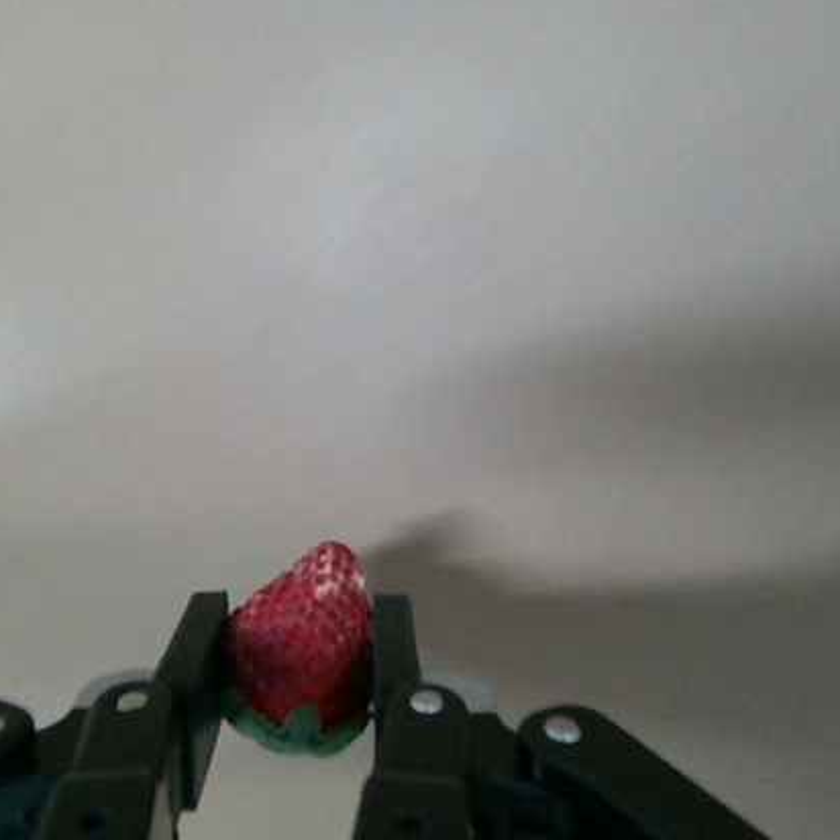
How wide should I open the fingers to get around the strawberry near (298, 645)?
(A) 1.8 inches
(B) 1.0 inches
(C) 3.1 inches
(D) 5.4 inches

(B) 1.0 inches

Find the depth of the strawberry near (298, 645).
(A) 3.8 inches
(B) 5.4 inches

(B) 5.4 inches

